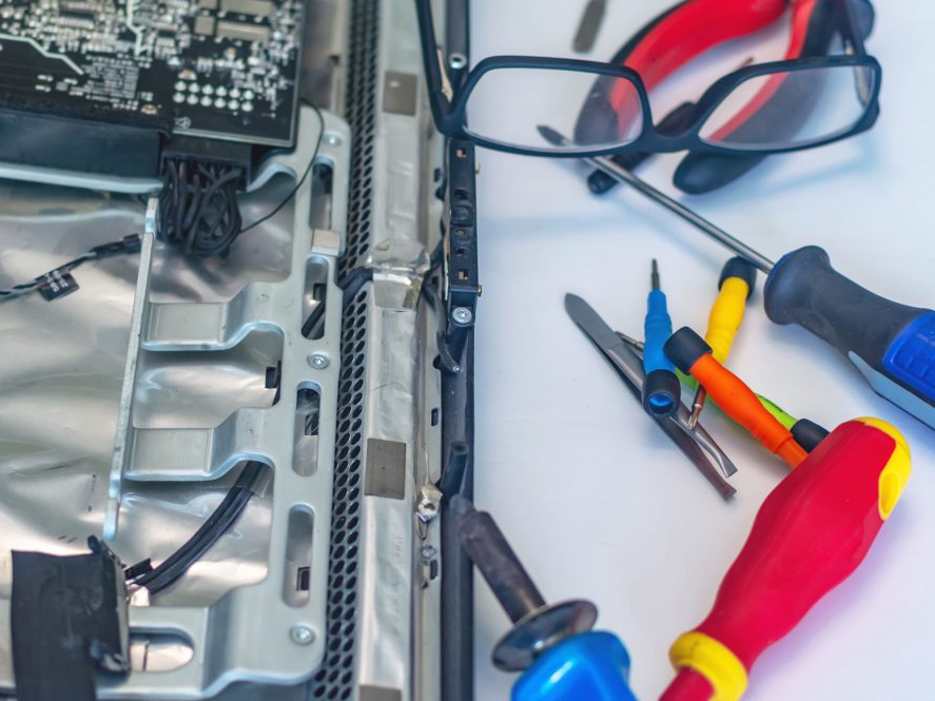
farther from camera (the red handled pliers vs point x=177, y=581) ... The red handled pliers
nearer of the chrome metal rod seen at x=681, y=211 and the red rubber grip seen at x=803, y=541 ... The red rubber grip
lens-to-point x=61, y=213 distance ... 58.5 centimetres
the metal tweezers observed depth ... 56.3 centimetres
distance camera to the black rubber grip seen at x=833, y=307 ... 56.2 centimetres
true distance point x=636, y=542 to the black rubber grip seen at x=833, y=307 ... 10.0 centimetres
